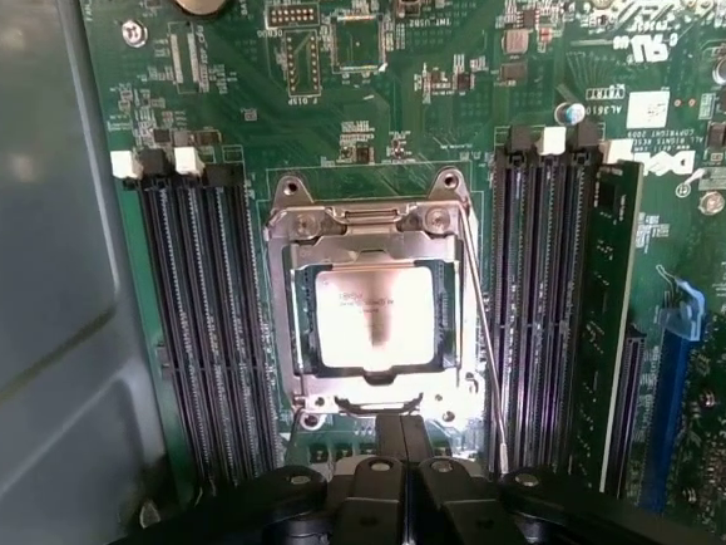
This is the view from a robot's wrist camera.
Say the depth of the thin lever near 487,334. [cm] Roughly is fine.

19 centimeters

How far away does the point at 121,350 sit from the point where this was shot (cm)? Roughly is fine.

18 centimeters

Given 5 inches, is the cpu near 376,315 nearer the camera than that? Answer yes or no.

No

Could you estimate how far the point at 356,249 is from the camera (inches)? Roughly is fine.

7 inches

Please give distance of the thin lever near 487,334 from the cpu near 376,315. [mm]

44 millimeters

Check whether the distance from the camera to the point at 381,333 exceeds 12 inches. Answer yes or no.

No

